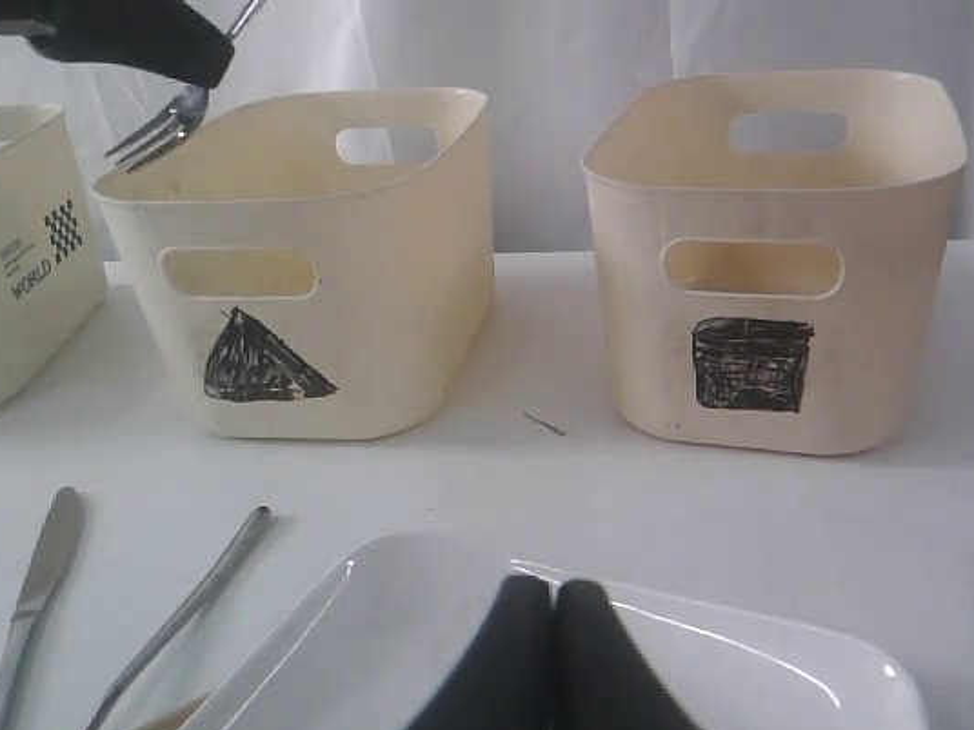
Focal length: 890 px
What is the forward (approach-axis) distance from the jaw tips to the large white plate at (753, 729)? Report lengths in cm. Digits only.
14.2
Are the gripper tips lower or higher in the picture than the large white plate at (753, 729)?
higher
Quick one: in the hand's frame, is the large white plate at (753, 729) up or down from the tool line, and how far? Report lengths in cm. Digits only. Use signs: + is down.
13.3
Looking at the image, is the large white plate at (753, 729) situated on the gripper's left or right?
right
